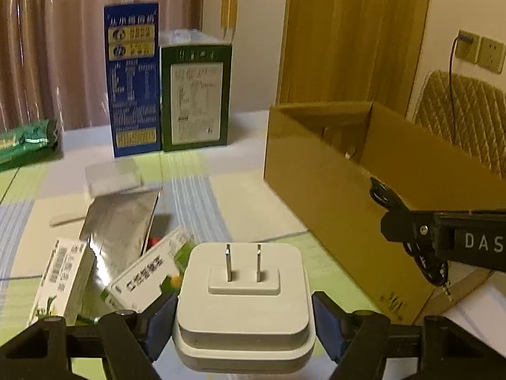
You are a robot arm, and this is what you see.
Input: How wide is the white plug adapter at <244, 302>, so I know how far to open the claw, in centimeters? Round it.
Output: 5 cm
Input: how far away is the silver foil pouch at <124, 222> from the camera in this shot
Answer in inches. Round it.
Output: 14 in
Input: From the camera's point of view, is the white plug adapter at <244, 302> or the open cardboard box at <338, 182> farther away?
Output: the open cardboard box
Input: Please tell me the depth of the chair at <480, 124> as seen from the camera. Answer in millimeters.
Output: 693 mm
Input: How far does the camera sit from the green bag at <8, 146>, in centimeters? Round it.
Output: 51 cm
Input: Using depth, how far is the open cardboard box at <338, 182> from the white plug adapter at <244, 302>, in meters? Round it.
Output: 0.26 m
